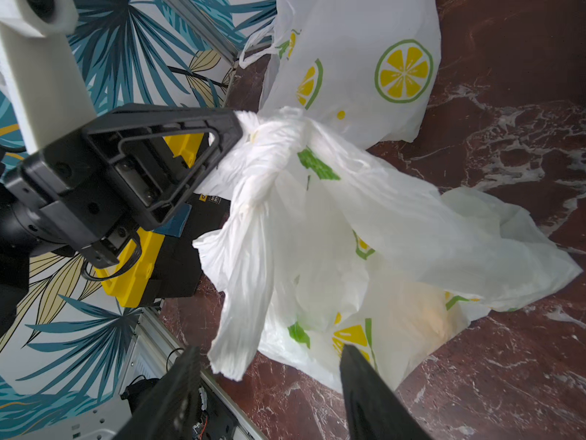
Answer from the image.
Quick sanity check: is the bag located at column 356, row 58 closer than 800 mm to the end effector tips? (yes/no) Yes
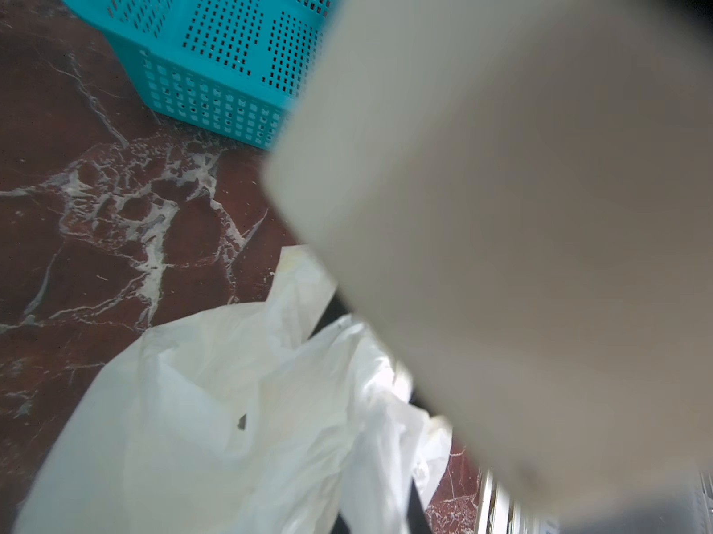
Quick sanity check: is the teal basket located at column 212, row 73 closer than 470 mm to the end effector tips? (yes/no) Yes
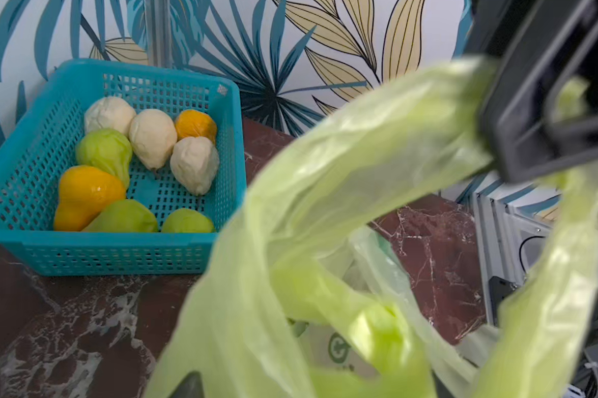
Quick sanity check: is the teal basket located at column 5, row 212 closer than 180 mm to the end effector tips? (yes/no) No
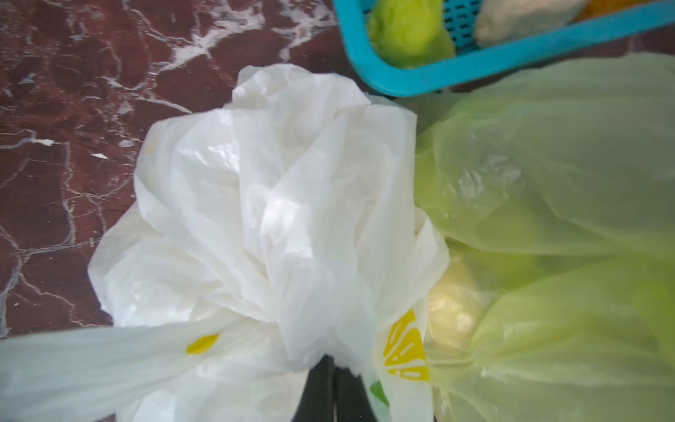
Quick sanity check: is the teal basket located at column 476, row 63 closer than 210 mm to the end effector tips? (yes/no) Yes
